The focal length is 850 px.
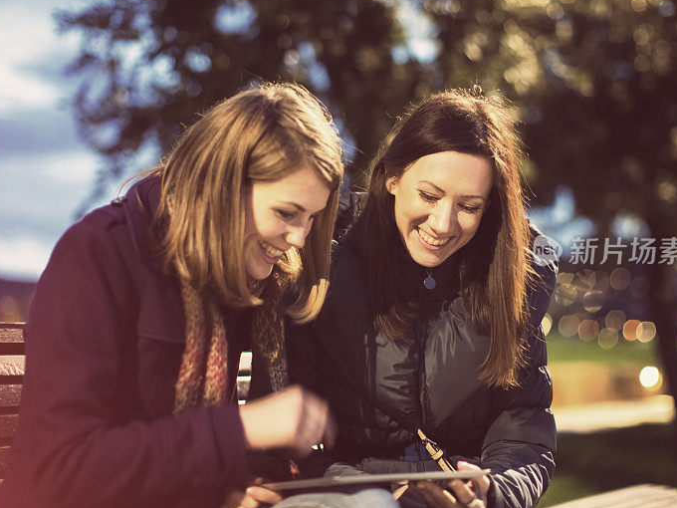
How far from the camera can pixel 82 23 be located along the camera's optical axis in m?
6.79

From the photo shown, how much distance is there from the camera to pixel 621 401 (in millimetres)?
18766

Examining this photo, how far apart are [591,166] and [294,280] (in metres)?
7.57

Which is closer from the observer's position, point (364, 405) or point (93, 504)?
point (93, 504)

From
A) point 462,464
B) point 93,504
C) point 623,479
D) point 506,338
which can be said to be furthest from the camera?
point 623,479

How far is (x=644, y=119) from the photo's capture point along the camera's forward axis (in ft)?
31.4

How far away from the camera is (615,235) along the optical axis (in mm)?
9843

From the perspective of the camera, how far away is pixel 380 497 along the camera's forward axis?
198cm

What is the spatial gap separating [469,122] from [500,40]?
4468 millimetres

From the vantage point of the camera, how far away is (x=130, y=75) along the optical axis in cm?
698

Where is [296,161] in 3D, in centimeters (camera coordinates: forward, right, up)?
(214, -11, 23)

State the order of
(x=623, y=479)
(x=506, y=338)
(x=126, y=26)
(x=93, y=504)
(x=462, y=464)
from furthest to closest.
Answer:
(x=623, y=479), (x=126, y=26), (x=506, y=338), (x=462, y=464), (x=93, y=504)

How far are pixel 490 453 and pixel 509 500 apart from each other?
299 millimetres

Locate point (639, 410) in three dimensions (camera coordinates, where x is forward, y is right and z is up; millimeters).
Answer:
(15778, 5637, -2935)

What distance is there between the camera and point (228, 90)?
6.39 m

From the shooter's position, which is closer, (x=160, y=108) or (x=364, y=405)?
(x=364, y=405)

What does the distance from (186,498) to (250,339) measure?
63 centimetres

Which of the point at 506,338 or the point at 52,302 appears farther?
the point at 506,338

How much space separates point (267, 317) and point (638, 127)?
803cm

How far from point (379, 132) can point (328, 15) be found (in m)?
0.96

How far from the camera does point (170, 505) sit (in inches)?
79.2

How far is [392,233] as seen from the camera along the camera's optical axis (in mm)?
2971

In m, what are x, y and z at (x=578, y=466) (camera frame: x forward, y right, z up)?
(10.07, 2.87, -2.54)
